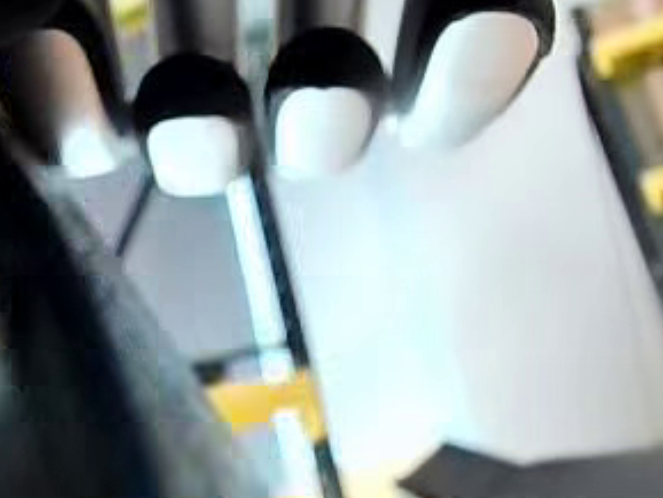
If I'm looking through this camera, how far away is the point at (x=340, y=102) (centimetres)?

around 10.8 centimetres

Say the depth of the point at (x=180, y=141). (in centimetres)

around 10.4 centimetres

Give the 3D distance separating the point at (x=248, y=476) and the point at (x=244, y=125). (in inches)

around 2.0 inches

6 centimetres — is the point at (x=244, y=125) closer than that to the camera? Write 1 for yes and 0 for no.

0

